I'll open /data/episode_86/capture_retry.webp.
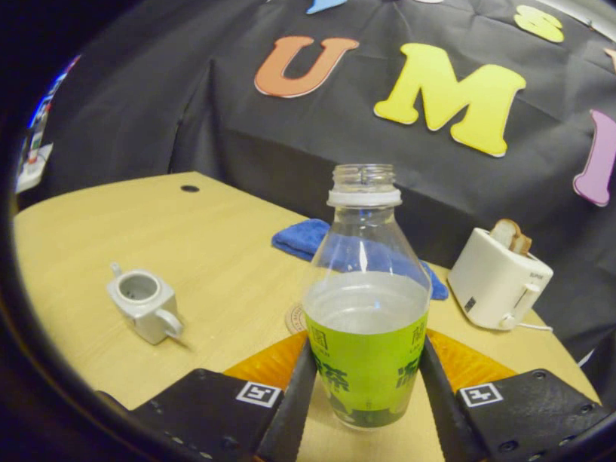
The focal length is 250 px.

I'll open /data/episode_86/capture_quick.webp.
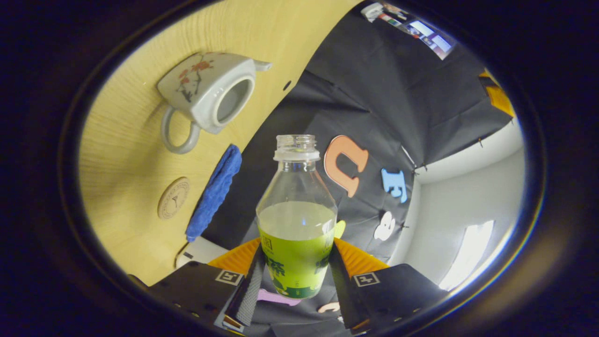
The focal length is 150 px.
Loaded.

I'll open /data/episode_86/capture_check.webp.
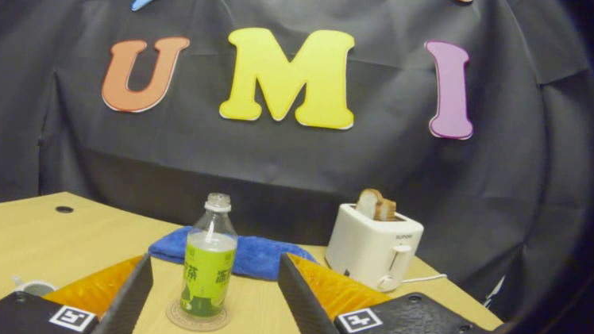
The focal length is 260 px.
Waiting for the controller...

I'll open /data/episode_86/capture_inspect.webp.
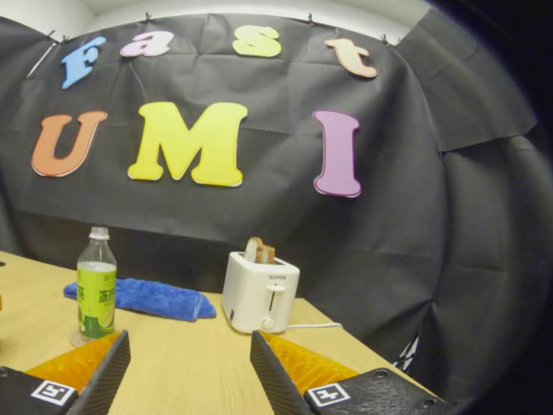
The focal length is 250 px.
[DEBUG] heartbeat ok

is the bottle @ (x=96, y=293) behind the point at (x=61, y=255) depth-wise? no
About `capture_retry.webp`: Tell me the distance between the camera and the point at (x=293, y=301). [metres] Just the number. 0.319
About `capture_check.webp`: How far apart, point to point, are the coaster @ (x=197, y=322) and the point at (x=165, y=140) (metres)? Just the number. 0.580
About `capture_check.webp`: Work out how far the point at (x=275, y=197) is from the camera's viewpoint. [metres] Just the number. 0.665
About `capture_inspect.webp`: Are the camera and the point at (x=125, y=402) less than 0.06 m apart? no
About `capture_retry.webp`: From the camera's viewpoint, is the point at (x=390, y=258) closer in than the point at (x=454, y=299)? yes
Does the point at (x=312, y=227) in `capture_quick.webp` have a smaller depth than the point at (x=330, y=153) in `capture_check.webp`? yes
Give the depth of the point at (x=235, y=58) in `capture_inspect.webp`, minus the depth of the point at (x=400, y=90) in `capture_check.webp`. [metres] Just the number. 0.180
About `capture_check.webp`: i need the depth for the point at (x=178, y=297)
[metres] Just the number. 0.314
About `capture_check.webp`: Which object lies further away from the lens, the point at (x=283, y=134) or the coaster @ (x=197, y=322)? point at (x=283, y=134)
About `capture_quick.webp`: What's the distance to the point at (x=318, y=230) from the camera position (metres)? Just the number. 0.096
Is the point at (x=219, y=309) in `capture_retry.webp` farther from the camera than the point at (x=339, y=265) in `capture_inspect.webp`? no
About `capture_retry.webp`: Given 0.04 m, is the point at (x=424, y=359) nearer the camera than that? no
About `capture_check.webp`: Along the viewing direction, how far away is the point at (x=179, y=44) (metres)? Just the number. 0.689
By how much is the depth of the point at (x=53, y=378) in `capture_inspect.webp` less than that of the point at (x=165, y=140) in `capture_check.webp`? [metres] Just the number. 0.633
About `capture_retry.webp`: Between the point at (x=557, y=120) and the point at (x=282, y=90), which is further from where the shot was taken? point at (x=282, y=90)
